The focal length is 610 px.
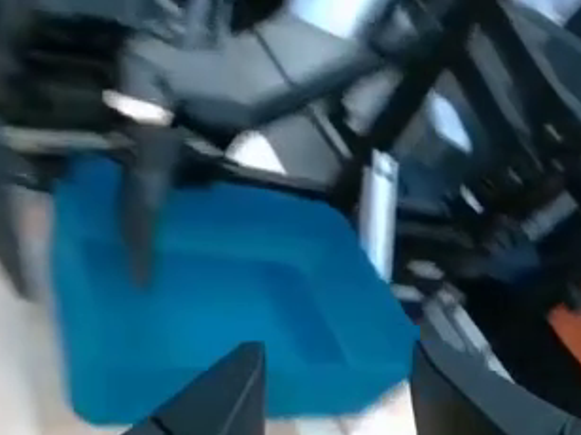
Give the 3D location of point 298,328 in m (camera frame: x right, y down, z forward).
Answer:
(0.006, 0.093, 0.510)

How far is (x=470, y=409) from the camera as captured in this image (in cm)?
7.8

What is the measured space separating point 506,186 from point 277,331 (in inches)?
15.02

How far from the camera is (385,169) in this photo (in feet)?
1.992

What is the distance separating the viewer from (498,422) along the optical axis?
7.2 cm

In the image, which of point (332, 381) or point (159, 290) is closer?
point (332, 381)

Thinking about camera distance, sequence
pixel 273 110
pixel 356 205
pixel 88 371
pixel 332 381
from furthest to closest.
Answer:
pixel 356 205
pixel 273 110
pixel 332 381
pixel 88 371

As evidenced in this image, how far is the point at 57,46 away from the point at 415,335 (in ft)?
1.027

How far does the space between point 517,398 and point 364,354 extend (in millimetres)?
418

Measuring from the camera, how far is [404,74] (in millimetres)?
558

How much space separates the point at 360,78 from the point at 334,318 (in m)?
0.207

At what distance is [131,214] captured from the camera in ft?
1.017

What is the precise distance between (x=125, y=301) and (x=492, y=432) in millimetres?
396

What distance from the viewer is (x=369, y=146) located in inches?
23.63

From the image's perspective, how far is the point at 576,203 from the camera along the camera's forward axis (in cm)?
70.1

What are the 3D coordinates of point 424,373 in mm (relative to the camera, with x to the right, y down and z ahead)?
(21, 24, 94)

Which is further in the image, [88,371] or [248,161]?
[248,161]

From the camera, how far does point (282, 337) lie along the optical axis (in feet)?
1.617

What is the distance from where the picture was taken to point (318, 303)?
543mm

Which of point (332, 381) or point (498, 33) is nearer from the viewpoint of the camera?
point (332, 381)

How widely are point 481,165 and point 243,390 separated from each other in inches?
28.65

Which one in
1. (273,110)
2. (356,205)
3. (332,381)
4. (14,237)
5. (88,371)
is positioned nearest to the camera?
(14,237)

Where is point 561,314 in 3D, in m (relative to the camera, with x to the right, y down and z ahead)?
(0.894, 0.323, 2.002)
